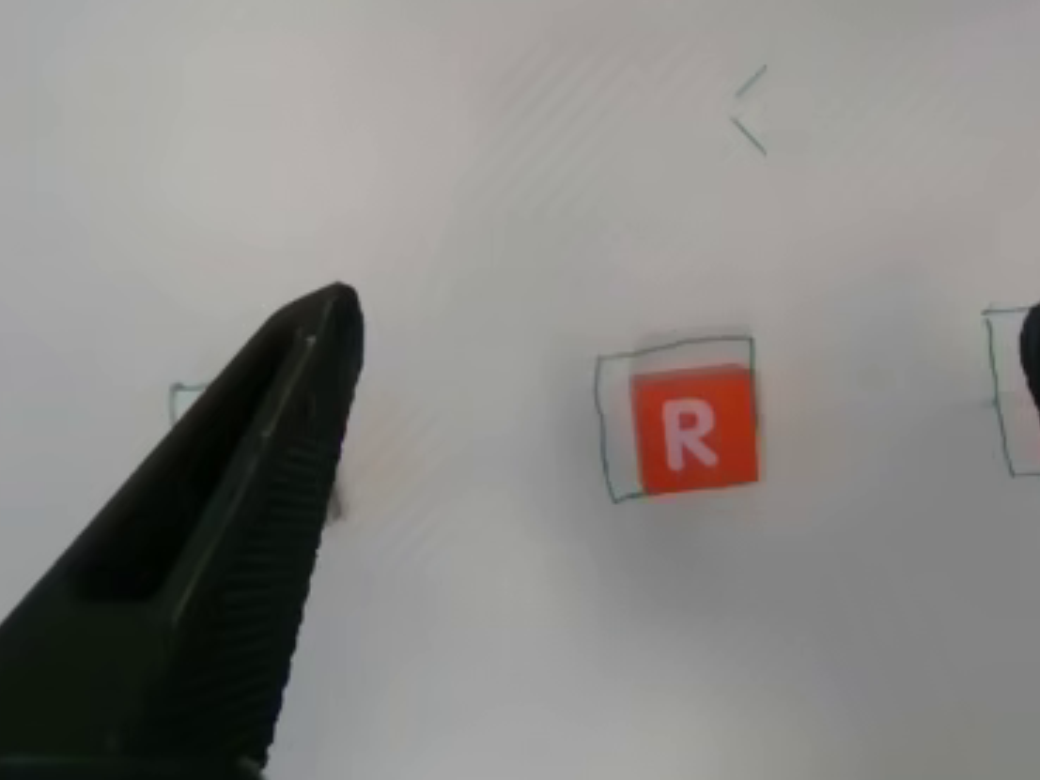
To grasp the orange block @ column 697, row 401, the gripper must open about 30 millimeters.
